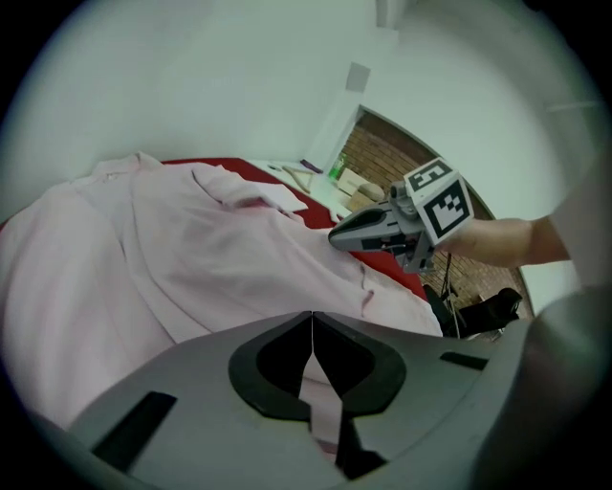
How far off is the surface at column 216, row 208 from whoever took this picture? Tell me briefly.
Close to 19.9 cm.
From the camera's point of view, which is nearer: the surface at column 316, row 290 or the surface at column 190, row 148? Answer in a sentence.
The surface at column 316, row 290 is nearer the lens.
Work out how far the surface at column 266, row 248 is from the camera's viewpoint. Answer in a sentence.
It's roughly 19.2 cm from the lens.
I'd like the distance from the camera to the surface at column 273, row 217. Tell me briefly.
About 24.5 cm from the camera.
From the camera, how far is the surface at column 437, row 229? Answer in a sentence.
I'd estimate 13.2 cm.
